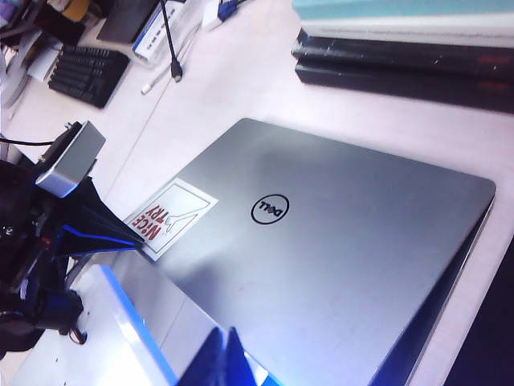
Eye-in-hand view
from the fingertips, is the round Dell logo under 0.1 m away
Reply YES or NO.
NO
